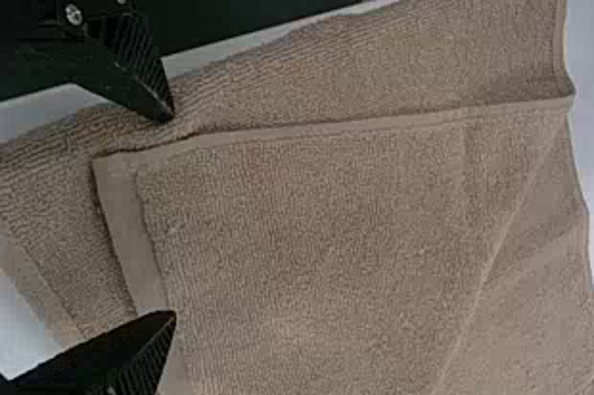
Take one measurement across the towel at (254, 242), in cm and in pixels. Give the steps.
Real span ≈ 37.2 cm
Edges: (6, 270), (585, 207)
Span in the image = √((585 − 6)² + (270 − 207)²) = 582 px
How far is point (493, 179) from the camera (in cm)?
28.3
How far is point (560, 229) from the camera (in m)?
0.32
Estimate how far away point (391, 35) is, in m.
0.24
